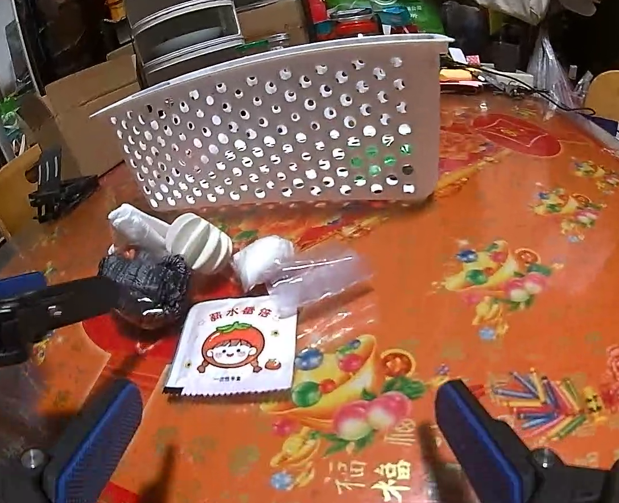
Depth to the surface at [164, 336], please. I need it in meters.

0.196 meters

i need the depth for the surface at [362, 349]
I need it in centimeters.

16.5 centimeters

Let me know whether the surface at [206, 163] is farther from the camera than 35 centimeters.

no

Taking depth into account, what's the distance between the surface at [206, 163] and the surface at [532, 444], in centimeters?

27.9 centimeters

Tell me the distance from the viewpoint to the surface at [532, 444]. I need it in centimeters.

10.5 centimeters

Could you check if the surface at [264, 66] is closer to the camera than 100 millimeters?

no

